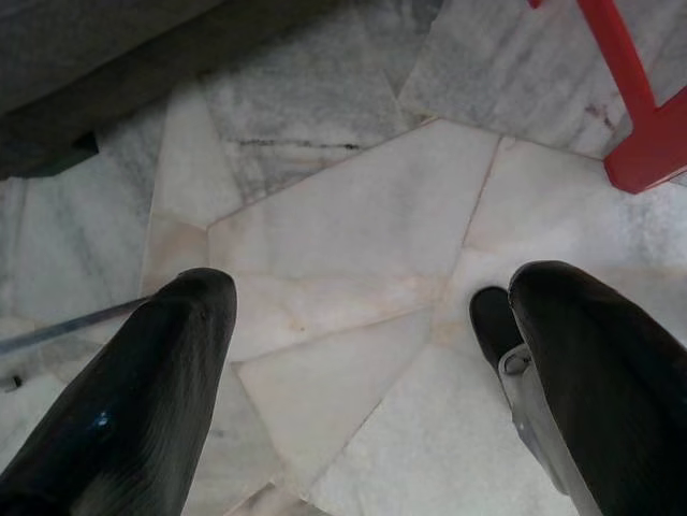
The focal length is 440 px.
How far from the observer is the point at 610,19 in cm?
46.5

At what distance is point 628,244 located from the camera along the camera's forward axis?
1.923 ft

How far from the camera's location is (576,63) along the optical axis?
1.950ft

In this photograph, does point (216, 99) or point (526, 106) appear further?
point (216, 99)

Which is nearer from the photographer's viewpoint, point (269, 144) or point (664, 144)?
point (664, 144)

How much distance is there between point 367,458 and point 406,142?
0.481 m

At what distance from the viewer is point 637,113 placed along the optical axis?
484 mm

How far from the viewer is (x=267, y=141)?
27.69 inches

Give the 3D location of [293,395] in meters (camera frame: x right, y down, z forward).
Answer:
(-0.084, 0.220, 0.695)

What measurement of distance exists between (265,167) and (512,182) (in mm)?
377

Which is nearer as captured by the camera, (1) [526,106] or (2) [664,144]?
(2) [664,144]

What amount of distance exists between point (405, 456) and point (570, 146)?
504mm

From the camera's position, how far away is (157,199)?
29.91 inches

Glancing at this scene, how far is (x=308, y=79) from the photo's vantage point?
685mm

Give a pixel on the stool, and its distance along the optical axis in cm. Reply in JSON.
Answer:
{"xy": [633, 98], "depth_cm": 47.9}

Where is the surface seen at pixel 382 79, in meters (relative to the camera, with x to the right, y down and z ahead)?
(0.055, -0.266, 0.655)

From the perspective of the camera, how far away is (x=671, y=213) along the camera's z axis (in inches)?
22.60

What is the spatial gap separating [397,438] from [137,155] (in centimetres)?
64.4
